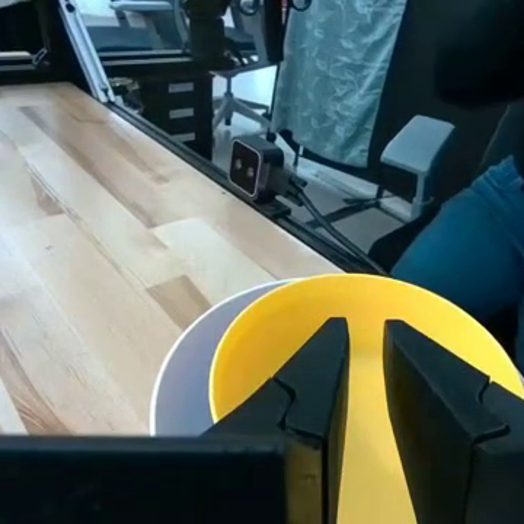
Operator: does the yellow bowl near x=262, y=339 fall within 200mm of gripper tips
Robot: Yep.
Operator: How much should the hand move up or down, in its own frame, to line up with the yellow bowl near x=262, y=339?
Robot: Down 45mm.
